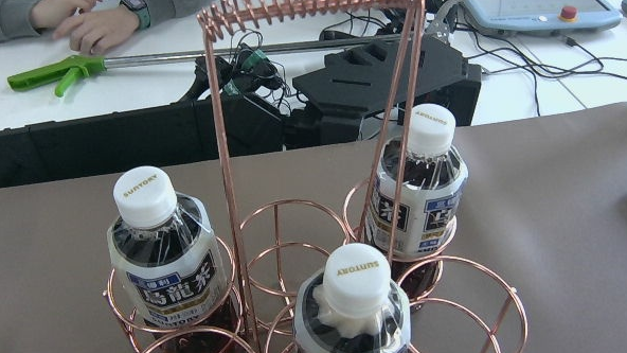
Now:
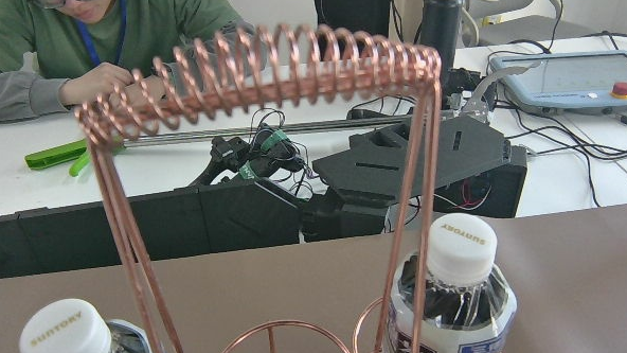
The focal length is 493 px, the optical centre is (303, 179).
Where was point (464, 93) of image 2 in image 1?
[427, 16]
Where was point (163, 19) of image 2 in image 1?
out of view
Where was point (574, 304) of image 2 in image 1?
[514, 193]
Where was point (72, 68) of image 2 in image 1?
out of view
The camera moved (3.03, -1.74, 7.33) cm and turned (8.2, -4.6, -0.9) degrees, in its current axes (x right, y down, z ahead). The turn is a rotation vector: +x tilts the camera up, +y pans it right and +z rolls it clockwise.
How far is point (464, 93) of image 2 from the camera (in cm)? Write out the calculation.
Same point in image 1: (427, 16)
Lens distortion: small
Without the rotation = (427, 16) rotated by (-8.2, 4.6, 0.9) degrees = (467, 91)
Disparity in x = 467 − 464 = 3 px, too small to triangulate
Estimated depth ≈ 84.8 cm
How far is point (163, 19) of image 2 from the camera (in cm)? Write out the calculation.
Same point in image 1: out of view, so can't triangulate
Estimated depth ≈ 114.9 cm
